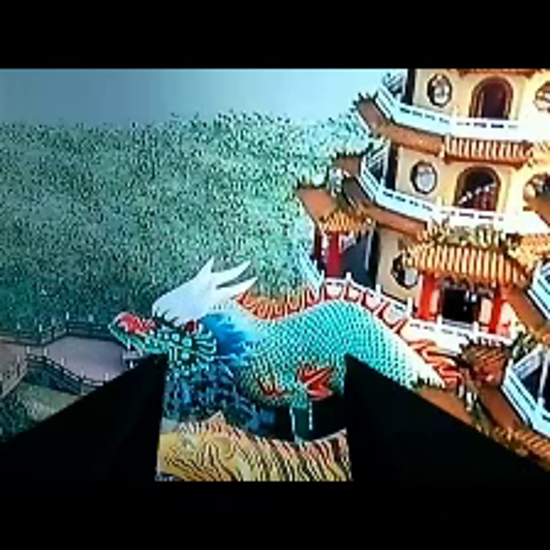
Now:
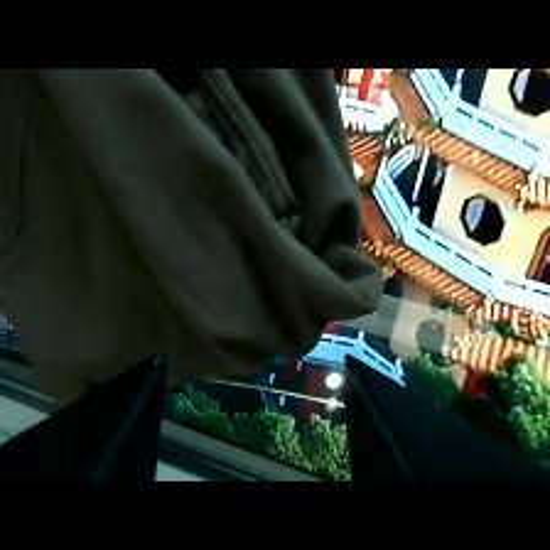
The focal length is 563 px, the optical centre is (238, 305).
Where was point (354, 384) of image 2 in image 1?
on the gripper
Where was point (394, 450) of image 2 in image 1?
on the gripper
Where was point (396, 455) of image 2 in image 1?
on the gripper
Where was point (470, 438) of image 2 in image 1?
on the gripper
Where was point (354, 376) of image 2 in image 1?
on the gripper
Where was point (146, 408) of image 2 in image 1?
on the gripper
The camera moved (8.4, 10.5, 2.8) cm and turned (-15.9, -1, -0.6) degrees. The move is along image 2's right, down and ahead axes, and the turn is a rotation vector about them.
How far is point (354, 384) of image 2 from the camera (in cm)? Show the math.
Match in image 1: it moves with the camera, so can't triangulate
Estimated depth ≈ 14.9 cm
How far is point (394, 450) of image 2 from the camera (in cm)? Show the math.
Match in image 1: it moves with the camera, so can't triangulate
Estimated depth ≈ 12.3 cm
